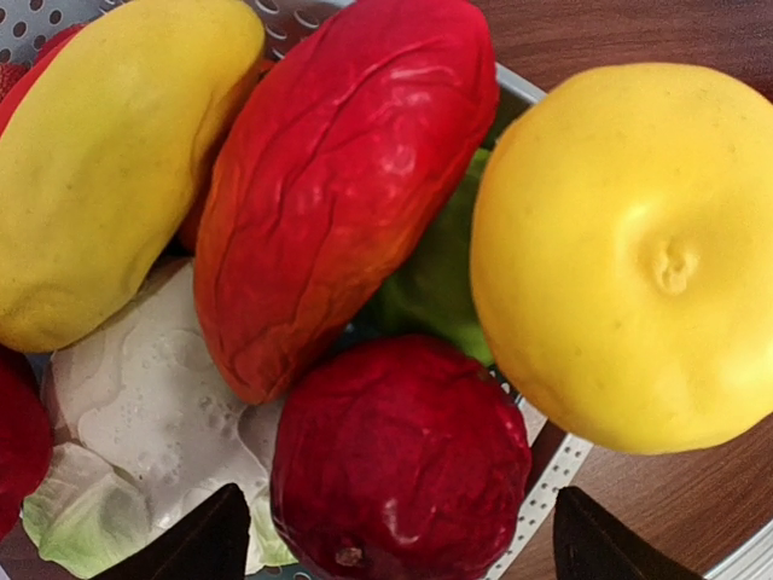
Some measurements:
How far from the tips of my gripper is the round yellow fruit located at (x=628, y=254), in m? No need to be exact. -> 0.08m
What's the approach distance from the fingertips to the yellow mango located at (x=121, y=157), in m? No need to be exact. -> 0.01m
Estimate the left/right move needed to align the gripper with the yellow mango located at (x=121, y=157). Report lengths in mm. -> left: 58mm
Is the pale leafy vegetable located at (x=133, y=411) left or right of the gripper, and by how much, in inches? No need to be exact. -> left: 3in
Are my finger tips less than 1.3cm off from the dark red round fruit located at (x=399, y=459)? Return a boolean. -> false
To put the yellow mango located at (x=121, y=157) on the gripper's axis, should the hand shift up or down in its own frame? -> up
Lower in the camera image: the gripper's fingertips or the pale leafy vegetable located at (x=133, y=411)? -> the gripper's fingertips
